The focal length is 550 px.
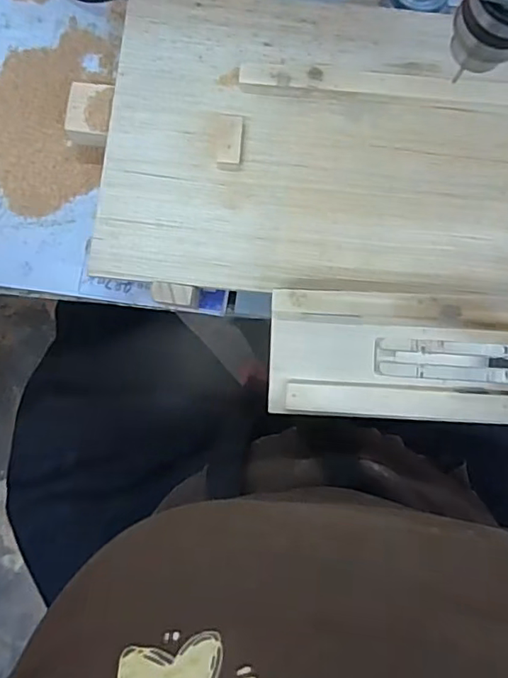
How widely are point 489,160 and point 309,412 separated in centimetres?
20.9

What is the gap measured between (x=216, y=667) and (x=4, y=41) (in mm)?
420

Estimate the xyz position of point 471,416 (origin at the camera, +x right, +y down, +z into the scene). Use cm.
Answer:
(13.2, 4.5, 33.3)

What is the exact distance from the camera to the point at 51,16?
1.295 ft

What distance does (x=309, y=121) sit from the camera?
358mm

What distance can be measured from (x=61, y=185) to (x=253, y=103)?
0.483ft

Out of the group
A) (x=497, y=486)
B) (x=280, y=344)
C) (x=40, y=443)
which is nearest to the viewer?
(x=280, y=344)

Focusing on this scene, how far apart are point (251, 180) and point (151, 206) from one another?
2.68 inches

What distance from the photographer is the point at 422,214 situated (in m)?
0.353

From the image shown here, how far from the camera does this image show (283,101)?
1.175 feet

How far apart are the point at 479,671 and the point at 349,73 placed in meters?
0.333

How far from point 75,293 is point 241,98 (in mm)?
176

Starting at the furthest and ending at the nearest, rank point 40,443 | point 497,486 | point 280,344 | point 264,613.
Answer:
point 40,443 → point 497,486 → point 280,344 → point 264,613

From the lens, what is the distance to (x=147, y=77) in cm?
36.0

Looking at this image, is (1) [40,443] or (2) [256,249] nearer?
(2) [256,249]

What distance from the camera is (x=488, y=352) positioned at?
25.0 cm

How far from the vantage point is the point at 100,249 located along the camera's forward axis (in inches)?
14.00

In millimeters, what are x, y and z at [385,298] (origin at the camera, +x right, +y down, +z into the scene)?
(80, -26, 327)

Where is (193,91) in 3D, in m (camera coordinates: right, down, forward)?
(-0.042, -0.170, 0.361)

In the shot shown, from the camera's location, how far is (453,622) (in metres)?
0.201

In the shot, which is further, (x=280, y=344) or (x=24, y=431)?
(x=24, y=431)

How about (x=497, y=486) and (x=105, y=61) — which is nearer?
(x=105, y=61)

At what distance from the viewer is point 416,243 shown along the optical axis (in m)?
0.352
